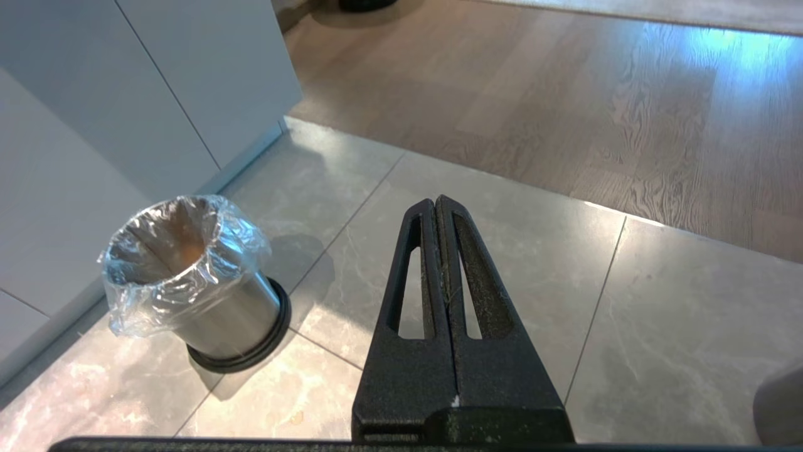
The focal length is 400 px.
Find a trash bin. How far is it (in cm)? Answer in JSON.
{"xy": [189, 276], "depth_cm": 60.2}
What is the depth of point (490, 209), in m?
0.98
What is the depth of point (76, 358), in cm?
86.7
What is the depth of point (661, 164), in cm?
100.6
